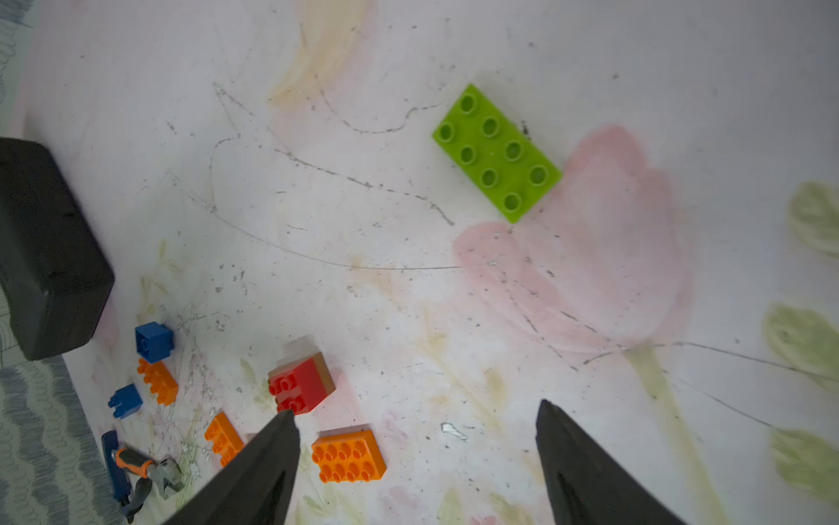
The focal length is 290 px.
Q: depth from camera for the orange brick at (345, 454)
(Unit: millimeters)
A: 228 mm from the camera.
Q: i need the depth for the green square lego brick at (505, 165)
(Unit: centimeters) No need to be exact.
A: Its depth is about 15 cm.
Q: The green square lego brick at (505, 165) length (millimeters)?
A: close to 62 mm
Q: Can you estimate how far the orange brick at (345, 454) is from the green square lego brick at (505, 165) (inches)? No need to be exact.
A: 9 in
